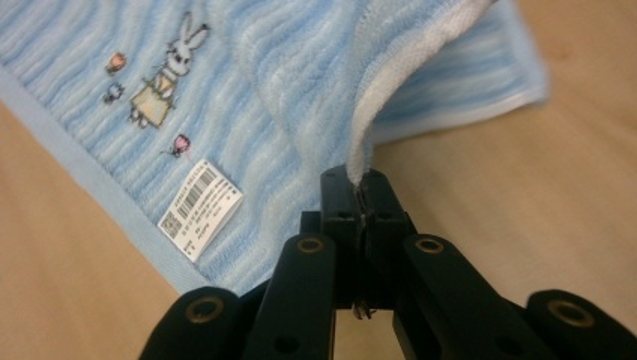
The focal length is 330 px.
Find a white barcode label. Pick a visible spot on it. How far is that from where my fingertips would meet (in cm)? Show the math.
Where the fingertips would meet: pixel (343, 198), depth ~ 11.2 cm
White barcode label: pixel (203, 207), depth ~ 15.9 cm
Ahead = object depth - fingertip depth = 15.9 - 11.2 = 4.7 cm
Right of the fingertips ~ -6.5 cm
Down from the fingertips ~ 0.7 cm
Straight-line distance = sqrt(ahead**2 + right**2 + down**2) = sqrt(4.7**2 + (-6.5)**2 + 0.7**2) = 8.1 cm
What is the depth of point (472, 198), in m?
0.154
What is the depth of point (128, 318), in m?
0.150
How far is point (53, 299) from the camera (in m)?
0.153
